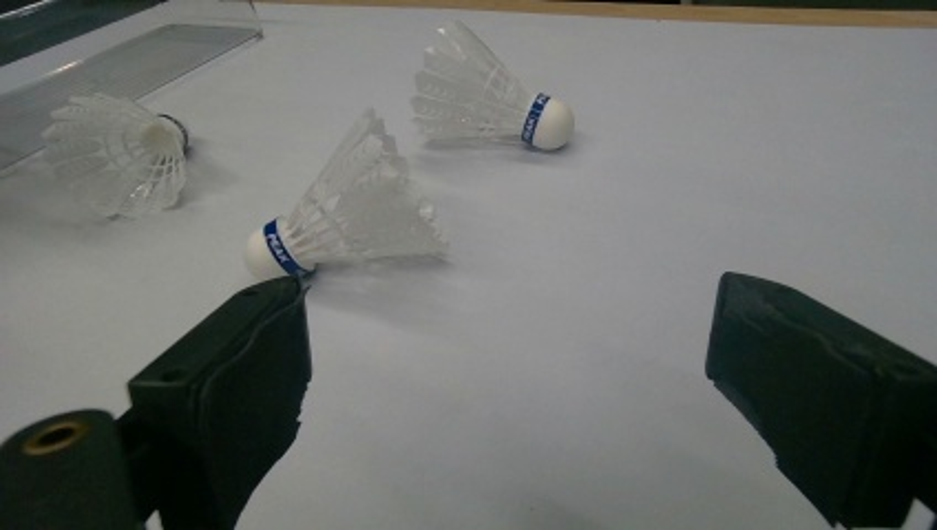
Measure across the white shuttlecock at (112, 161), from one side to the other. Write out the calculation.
Actual size ≈ 6.0 cm
Edges: (109, 215), (117, 101)
Size in pixels = sqrt((117 - 109)^2 + (215 - 101)^2) = 114 px
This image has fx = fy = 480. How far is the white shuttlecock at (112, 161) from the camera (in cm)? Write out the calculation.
Distance = focal length * actual size / size in pixels = 480 * 6.0 / 114 = 25.3 cm
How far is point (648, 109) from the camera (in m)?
0.277
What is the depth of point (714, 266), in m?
0.186
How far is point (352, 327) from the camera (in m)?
0.184
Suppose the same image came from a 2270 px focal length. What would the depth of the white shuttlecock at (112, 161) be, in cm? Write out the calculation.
Distance = focal length * actual size / size in pixels = 2270 * 6.0 / 114 = 119.5 cm
